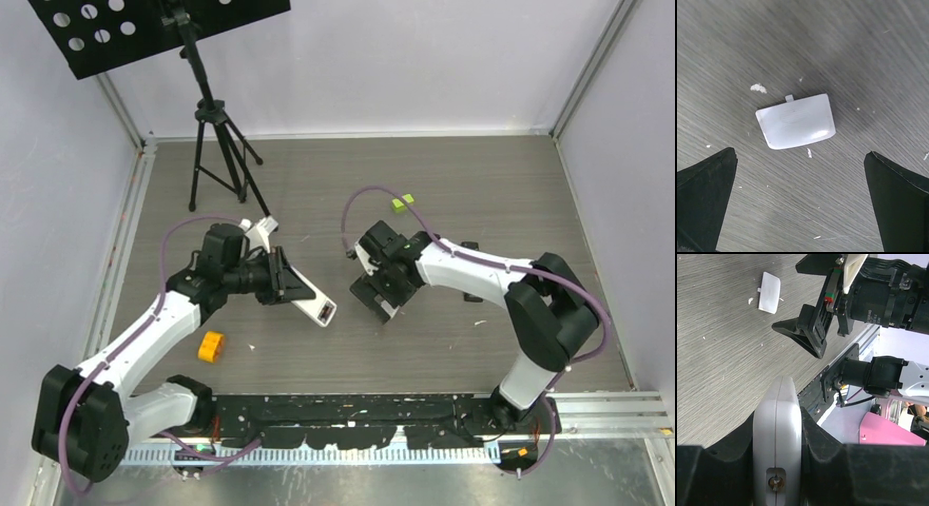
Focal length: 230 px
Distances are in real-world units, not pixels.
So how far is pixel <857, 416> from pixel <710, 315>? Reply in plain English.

About 63.9 cm, straight-line.

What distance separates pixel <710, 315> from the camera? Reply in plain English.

I'd say 24.1 cm.

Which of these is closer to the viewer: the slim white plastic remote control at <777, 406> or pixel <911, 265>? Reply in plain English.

The slim white plastic remote control at <777, 406> is nearer.

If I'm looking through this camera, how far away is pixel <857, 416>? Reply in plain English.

Maybe 77.9 cm.

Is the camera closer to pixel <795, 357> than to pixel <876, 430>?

yes

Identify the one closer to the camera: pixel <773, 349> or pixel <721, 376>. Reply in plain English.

Pixel <721, 376>, by the look of it.

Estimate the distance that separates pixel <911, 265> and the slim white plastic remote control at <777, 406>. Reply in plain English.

That's roughly 20.7 cm.

